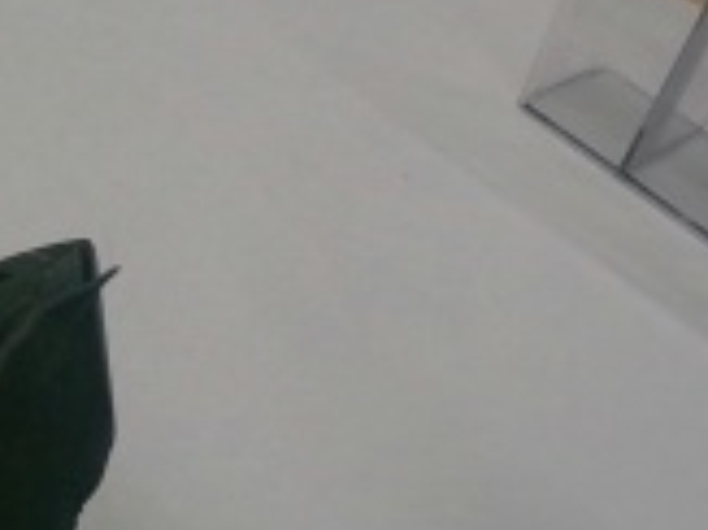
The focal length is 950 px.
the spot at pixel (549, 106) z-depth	288 millimetres.
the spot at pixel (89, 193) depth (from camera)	215 millimetres.
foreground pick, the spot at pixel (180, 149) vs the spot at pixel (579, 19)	The spot at pixel (180, 149).
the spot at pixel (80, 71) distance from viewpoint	248 millimetres.
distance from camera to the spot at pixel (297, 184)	236 millimetres.
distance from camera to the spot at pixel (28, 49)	248 millimetres.
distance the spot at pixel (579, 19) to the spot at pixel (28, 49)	153 millimetres.
